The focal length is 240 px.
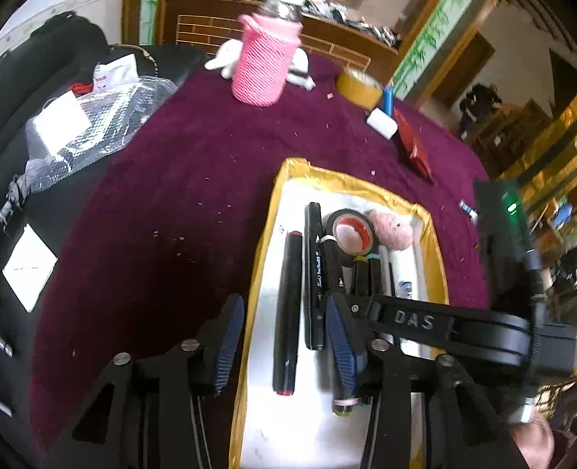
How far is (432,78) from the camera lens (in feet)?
2.959

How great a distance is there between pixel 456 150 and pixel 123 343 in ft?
2.736

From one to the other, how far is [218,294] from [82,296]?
126 mm

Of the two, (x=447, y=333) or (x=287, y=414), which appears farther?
(x=287, y=414)

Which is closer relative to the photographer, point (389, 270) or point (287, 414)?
point (287, 414)

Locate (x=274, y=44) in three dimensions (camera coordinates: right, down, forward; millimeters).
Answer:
(-16, -243, 229)

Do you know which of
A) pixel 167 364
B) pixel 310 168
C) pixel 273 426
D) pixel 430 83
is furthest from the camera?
pixel 430 83

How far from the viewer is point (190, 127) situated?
261mm

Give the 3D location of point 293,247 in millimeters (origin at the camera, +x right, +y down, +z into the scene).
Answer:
(4, 12, 208)

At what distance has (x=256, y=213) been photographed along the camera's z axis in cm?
23.3

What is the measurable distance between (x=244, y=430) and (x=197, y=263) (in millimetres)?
145

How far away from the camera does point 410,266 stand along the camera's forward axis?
25.1cm

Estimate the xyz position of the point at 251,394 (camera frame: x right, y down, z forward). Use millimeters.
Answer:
(-27, 116, 143)

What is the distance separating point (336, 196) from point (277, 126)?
0.146 meters

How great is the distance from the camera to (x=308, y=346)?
0.176 meters

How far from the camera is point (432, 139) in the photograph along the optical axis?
0.506 m

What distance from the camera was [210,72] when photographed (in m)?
0.335

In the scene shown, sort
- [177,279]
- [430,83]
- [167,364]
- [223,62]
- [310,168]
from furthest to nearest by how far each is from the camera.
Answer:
1. [430,83]
2. [223,62]
3. [310,168]
4. [177,279]
5. [167,364]

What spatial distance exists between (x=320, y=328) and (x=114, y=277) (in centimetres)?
18.0

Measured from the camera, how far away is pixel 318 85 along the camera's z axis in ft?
1.385

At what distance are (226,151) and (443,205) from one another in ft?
1.239

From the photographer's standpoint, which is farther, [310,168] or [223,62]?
[223,62]

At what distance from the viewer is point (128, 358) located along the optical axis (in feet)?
0.205
